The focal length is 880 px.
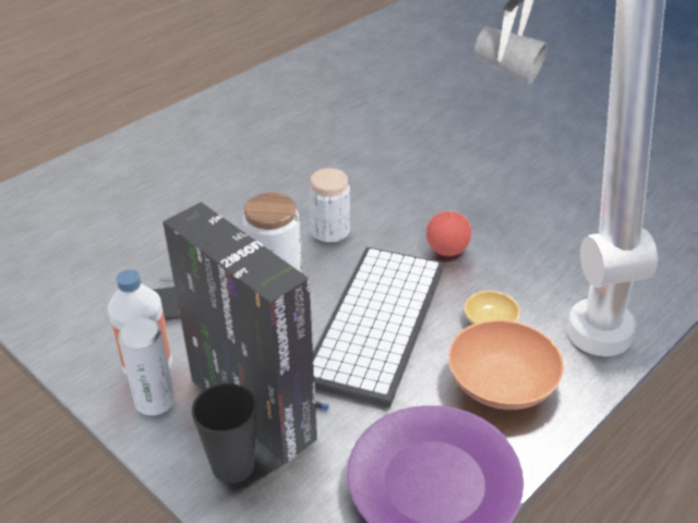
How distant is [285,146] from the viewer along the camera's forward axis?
5.432 ft

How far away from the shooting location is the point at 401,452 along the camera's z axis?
3.620 ft

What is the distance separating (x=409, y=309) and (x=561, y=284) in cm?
24.9

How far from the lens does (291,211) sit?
126.7cm

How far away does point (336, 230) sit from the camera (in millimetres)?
1413

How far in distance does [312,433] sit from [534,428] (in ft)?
0.947

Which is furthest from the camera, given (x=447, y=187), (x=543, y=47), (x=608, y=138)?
(x=447, y=187)

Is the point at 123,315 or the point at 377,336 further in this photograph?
the point at 377,336

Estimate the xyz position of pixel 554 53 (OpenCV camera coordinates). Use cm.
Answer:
(45.4, -45.9, 193.4)

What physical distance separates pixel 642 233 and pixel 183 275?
597 mm

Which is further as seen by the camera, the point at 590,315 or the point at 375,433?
the point at 590,315

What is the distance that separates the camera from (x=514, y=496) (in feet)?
3.400

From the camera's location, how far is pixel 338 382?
117.9 cm

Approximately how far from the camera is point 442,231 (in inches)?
53.65

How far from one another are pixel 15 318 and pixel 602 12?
1.519 m

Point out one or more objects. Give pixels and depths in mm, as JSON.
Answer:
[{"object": "jar", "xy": [329, 205], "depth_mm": 1378}, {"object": "box", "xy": [245, 324], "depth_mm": 986}, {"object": "can", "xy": [146, 366], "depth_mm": 1094}, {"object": "bowl", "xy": [505, 364], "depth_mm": 1218}]

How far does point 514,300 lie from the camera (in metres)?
1.290

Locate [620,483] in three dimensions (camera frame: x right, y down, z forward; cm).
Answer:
(55.7, 45.6, 180.0)
